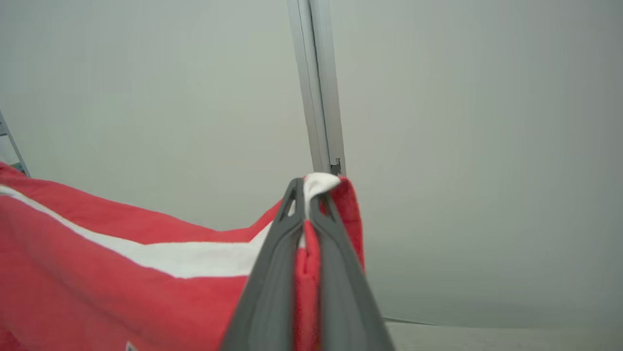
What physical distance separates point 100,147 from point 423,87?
80.1 centimetres

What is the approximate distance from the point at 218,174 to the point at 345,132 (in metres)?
0.318

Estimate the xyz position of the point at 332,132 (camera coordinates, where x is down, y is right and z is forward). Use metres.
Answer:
(-0.080, 0.044, 0.475)

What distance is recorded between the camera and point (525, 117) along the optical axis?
38.2 cm

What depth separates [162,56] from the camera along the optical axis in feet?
1.656

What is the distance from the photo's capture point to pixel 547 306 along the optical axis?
48.4 cm

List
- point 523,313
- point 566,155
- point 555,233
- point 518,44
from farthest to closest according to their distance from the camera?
point 523,313, point 555,233, point 566,155, point 518,44

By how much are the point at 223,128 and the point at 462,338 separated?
1.756 feet

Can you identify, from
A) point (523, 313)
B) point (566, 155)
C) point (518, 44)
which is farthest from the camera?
point (523, 313)

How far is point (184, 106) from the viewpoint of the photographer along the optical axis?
53.2 cm

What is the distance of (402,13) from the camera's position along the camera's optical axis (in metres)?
0.381

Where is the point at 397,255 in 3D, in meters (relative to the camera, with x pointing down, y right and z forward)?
(0.184, 0.197, 0.532)

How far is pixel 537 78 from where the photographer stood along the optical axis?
36.1cm

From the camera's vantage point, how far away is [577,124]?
0.365m

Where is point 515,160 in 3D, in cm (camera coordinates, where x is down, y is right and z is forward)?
(-2.1, 36.0, 40.8)

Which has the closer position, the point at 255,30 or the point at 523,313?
the point at 255,30

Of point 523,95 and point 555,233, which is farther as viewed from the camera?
point 555,233

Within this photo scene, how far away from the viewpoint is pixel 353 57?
0.420m

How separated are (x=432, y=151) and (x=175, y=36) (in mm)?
561

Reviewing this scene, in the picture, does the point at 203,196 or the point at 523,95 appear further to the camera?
the point at 203,196

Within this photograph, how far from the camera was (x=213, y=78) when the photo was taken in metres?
0.494

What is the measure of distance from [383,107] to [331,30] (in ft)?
0.535

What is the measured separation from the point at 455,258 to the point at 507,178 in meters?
0.195
